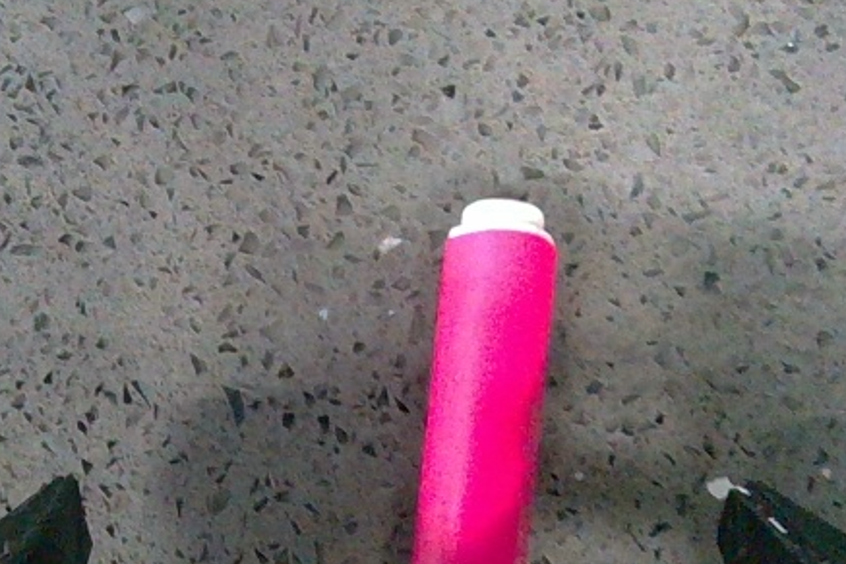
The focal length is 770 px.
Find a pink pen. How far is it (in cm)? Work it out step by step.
Pixel: (496, 285)
Edges: (421, 489), (531, 500)
Size in the image = √((531 − 421)² + (500 − 489)²) = 111 px
Real size ≈ 1.4 cm
Distance from the camera = focal length × real size / size in the image = 770 × 1.4 / 111 = 9.7 cm
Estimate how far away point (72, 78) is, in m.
0.124
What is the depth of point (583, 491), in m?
0.107
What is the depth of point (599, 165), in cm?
11.4
